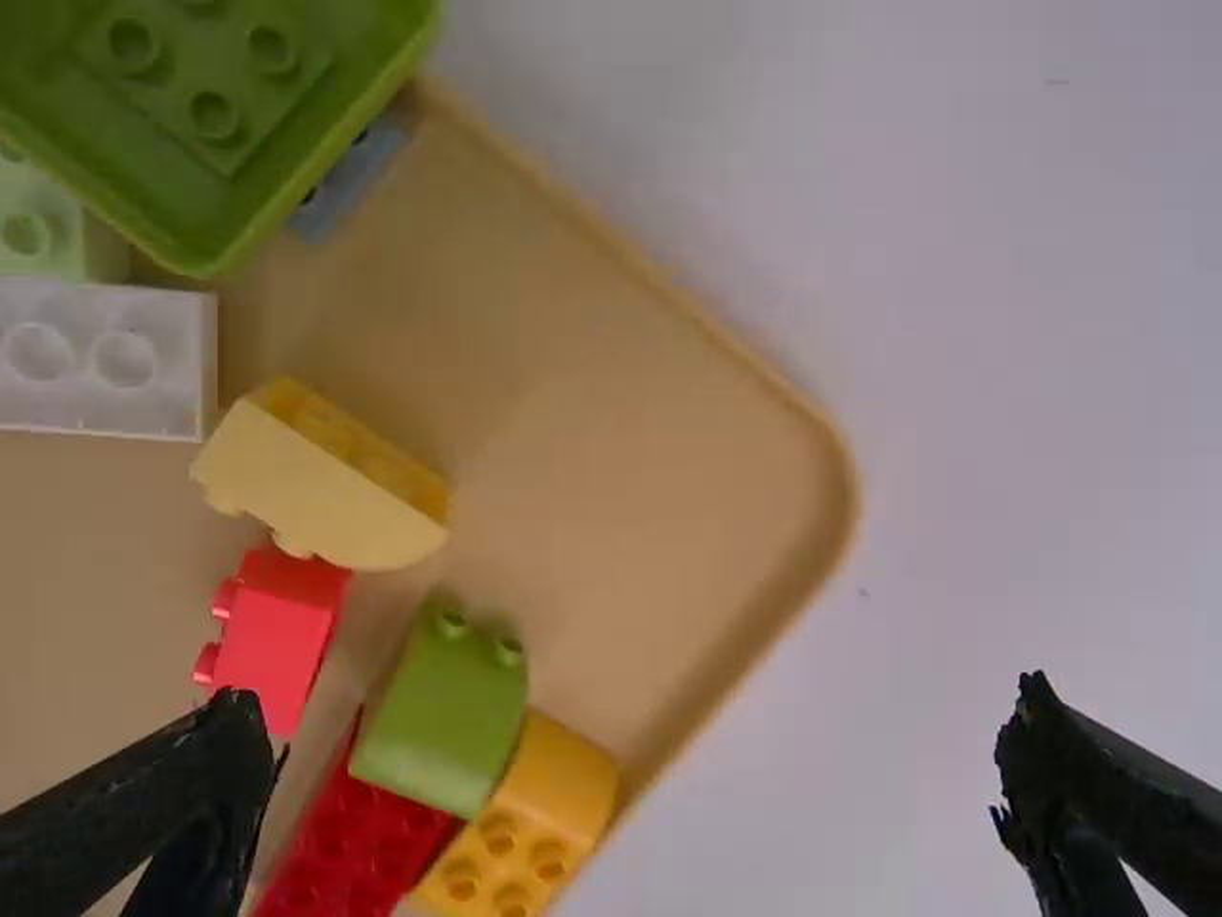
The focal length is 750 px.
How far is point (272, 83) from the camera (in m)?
0.14
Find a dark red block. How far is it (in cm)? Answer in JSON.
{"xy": [354, 843], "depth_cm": 18.7}
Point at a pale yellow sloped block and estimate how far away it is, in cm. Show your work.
Pixel: (325, 476)
Endpoints: (220, 424), (436, 551)
Size in pixels = sqrt((436 - 220)^2 + (551 - 424)^2) = 251 px
Real size ≈ 5.0 cm
Distance = focal length * real size / size in pixels = 750 * 5.0 / 251 = 14.9 cm
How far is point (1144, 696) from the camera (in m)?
0.24
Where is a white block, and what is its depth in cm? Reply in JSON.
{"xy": [104, 363], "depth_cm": 15.7}
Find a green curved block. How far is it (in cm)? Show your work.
Pixel: (442, 717)
Endpoints: (405, 798), (494, 635)
Size in pixels = sqrt((494 - 405)^2 + (798 - 635)^2) = 186 px
Real size ≈ 4.3 cm
Distance = focal length * real size / size in pixels = 750 * 4.3 / 186 = 17.3 cm
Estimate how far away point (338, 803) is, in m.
0.18
